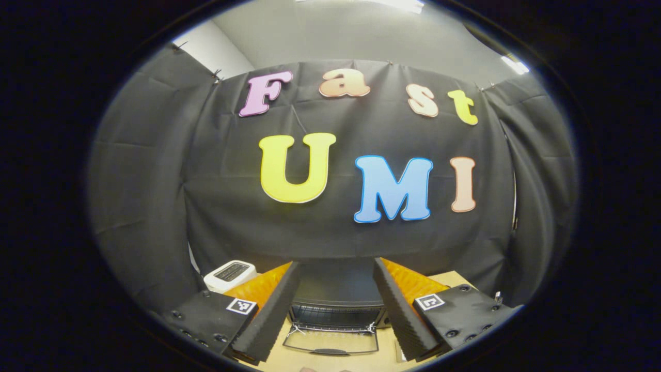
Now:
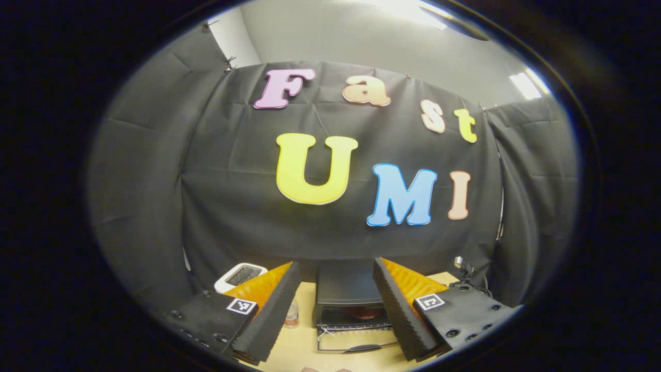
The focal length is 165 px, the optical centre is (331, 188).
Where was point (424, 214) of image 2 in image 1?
[421, 208]
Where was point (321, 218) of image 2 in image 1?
[308, 217]
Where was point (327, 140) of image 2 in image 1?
[305, 138]
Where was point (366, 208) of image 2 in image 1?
[353, 204]
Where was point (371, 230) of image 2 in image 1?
[361, 227]
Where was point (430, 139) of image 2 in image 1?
[421, 125]
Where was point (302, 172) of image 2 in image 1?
[283, 172]
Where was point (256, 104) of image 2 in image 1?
[241, 112]
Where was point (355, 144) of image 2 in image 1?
[333, 139]
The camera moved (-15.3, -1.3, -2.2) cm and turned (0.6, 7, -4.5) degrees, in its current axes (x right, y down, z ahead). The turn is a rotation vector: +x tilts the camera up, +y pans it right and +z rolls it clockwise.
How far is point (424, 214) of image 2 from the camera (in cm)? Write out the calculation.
In image 1: (421, 208)
Lens distortion: too large to triangulate
Depth ≈ 72.5 cm
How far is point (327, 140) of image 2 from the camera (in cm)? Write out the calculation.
In image 1: (305, 138)
Lens distortion: too large to triangulate
Depth ≈ 68.9 cm
